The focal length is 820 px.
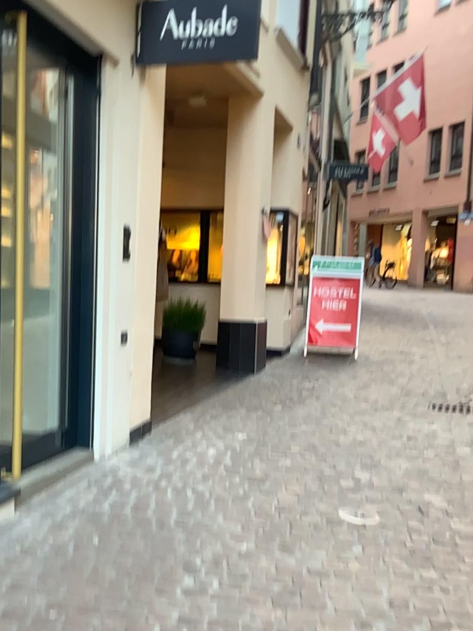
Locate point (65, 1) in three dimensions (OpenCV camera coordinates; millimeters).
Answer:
(-814, -1486, 3952)

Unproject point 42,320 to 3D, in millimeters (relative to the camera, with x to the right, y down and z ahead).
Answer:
(-1058, 24, 4422)

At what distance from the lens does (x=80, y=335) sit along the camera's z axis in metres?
4.72

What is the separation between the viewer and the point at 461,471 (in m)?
4.86

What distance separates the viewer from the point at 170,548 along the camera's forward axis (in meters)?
3.36

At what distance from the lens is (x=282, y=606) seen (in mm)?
2887

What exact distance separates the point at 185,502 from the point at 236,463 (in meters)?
0.78

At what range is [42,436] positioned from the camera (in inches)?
175

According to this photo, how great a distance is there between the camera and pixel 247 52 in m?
5.04

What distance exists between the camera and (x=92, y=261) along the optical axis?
4.77 m

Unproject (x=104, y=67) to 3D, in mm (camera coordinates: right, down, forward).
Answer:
(-775, -1444, 4853)

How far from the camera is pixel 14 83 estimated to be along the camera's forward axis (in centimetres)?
379

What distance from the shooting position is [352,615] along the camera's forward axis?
9.42 ft
